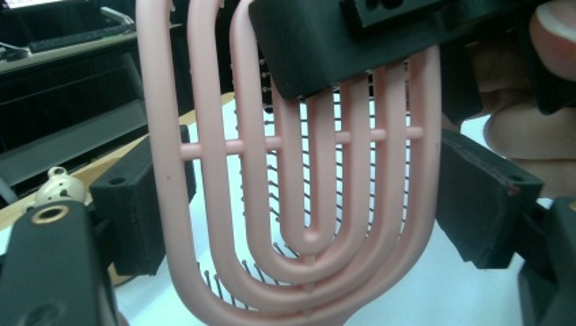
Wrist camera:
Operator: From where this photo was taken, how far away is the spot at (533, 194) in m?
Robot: 0.07 m.
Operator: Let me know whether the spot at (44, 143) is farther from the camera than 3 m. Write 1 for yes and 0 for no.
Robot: 0
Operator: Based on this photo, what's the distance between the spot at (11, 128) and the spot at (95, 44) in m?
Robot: 0.59 m.
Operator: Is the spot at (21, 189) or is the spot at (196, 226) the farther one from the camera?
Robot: The spot at (21, 189).
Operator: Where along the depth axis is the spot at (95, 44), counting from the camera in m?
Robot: 1.20 m.
